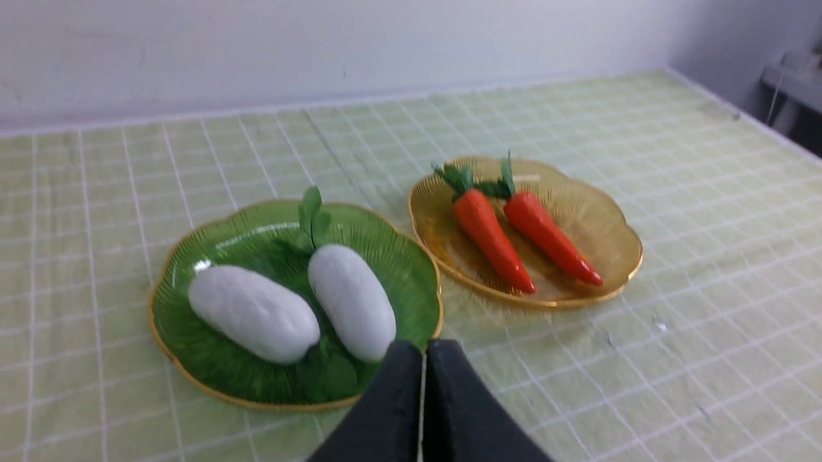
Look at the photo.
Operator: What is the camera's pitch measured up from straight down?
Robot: 51°
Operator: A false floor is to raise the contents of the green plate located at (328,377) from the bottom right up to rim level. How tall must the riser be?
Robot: 41mm
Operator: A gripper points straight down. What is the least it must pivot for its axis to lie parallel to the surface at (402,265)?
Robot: 46°
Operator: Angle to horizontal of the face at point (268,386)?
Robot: 4°
